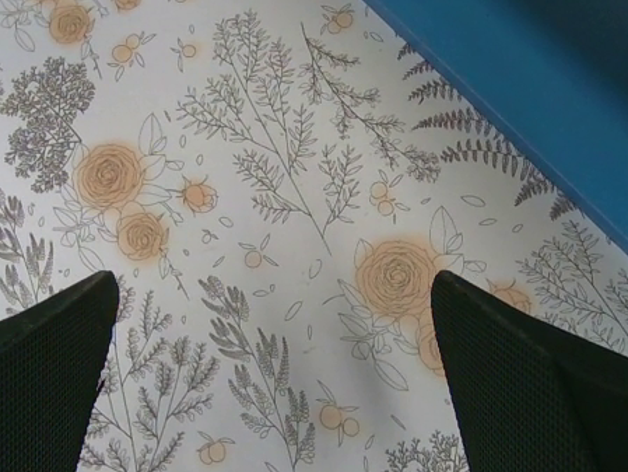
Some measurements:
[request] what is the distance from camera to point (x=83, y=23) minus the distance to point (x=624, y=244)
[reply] Something like 4.5 cm.
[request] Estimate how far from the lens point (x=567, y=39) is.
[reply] 29.7 cm.
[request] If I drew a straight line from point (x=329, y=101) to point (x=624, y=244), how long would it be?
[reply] ~16.9 cm
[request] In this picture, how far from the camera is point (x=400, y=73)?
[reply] About 31.1 cm from the camera.
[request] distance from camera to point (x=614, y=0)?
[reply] Point (x=614, y=0) sits about 29.9 cm away.
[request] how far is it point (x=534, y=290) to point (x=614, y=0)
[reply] Estimated: 16.2 cm.
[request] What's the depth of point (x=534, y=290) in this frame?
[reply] It's roughly 28.6 cm from the lens.
